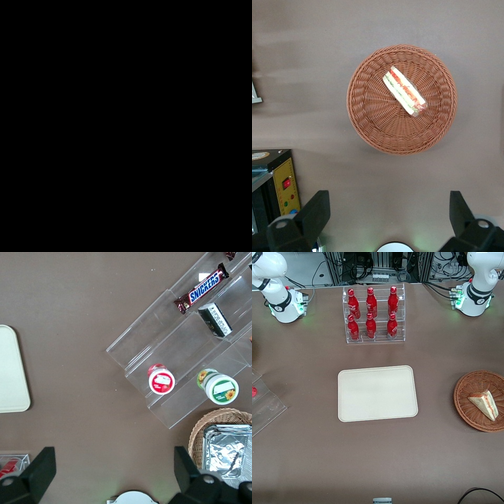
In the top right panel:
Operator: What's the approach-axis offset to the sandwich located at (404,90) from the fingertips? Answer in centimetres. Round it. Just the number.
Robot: 35
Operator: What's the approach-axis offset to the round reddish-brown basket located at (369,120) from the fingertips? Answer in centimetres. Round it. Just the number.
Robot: 44
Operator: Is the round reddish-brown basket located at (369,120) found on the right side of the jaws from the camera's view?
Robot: no
